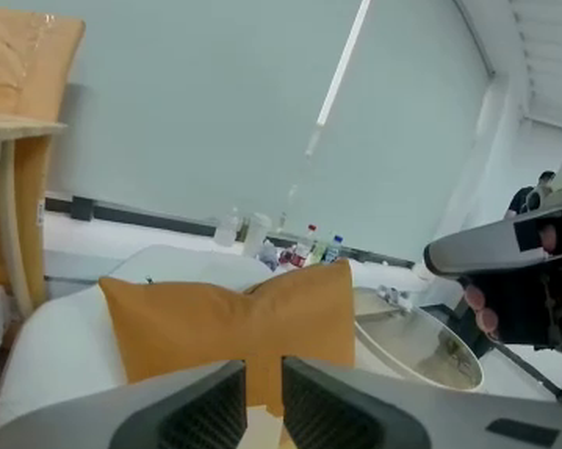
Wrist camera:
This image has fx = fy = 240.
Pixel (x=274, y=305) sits 0.364 m from the camera.
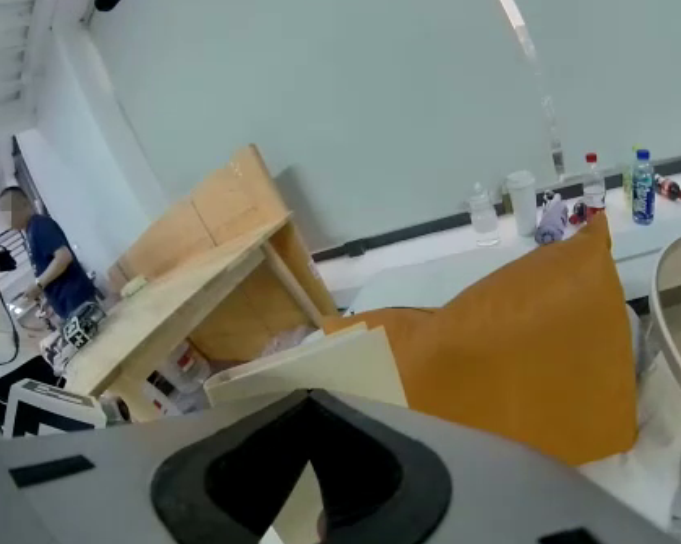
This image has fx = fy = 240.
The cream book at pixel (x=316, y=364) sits 0.193 m from the camera.
